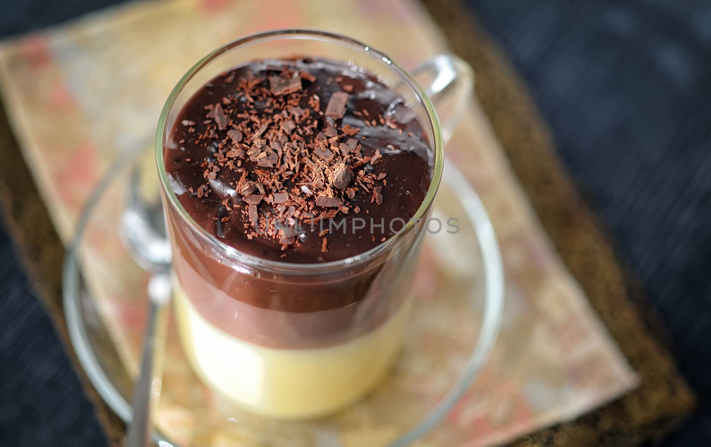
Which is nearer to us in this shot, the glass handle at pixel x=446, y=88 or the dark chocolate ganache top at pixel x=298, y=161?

The dark chocolate ganache top is in front.

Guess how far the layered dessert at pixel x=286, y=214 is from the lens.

Approximately 29 cm.

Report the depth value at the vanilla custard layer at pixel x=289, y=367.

About 32 cm.

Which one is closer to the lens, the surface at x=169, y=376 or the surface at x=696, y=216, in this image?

That would be the surface at x=169, y=376.

